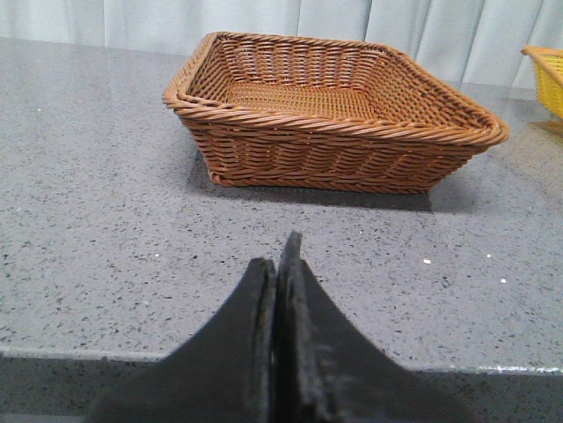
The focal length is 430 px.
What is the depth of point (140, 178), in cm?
32.2
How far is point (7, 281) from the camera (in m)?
0.213
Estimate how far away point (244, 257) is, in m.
0.248
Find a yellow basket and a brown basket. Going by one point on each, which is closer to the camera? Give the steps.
Yellow basket: at (546, 75), depth ≈ 53.8 cm
Brown basket: at (282, 136), depth ≈ 27.8 cm
Comparison: 27.8 < 53.8
Closer: brown basket
